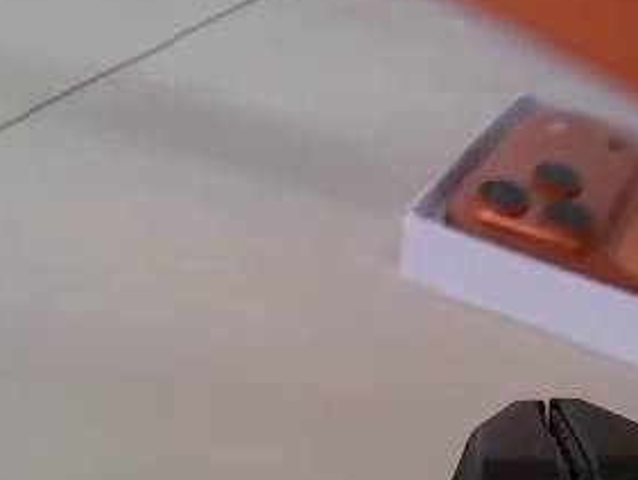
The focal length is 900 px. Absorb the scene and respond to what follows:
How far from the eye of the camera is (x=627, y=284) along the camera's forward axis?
8.44 inches

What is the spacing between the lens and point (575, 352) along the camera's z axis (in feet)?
0.733

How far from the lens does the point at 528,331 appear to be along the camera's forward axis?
23.0 cm

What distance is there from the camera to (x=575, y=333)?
22.5cm
